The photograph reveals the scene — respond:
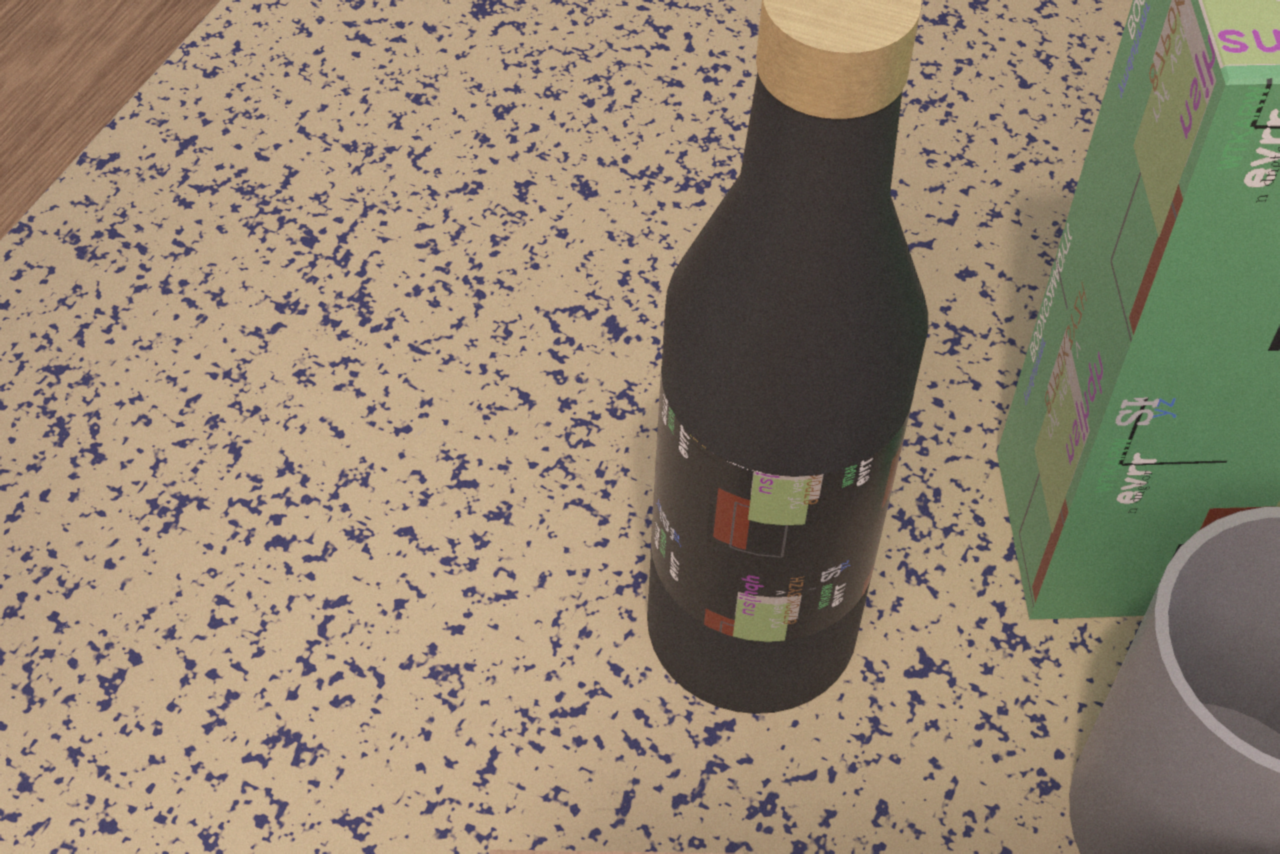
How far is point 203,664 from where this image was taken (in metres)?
0.545

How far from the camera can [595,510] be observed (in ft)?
1.898

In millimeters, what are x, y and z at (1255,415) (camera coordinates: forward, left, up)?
(484, -151, 3)

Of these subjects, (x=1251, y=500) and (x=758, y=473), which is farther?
(x=1251, y=500)

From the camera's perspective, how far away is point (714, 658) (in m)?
0.522

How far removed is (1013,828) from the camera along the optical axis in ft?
1.715

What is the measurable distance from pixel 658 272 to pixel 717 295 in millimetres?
211

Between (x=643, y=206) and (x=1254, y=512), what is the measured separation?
25.1 centimetres

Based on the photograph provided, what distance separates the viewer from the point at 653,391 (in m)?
0.605

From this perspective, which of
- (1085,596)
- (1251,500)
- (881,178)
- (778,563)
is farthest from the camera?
(1085,596)

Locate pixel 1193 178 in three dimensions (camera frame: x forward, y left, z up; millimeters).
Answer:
(412, -116, 52)

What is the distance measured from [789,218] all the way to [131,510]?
0.847 ft

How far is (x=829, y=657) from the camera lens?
0.528 m

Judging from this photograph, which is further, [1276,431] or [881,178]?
[1276,431]

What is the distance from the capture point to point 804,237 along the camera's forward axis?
1.323 feet

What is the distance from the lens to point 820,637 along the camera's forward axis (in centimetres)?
51.4

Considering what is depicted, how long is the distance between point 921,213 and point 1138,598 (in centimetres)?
16.1

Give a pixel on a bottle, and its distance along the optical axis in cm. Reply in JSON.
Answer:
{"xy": [788, 371], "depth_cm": 42.3}
